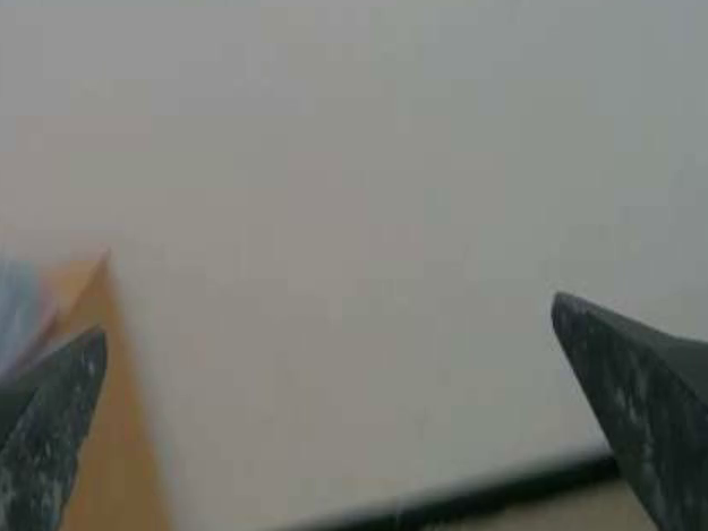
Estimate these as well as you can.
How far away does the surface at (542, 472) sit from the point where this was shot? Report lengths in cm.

~91.8 cm

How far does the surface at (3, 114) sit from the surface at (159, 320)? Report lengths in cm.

~27.7 cm

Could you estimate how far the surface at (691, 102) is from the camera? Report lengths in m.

~0.812 m

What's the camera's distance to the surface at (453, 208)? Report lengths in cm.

~78.6 cm

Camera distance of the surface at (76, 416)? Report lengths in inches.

~4.1 in

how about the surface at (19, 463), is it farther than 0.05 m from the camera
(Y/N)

Y

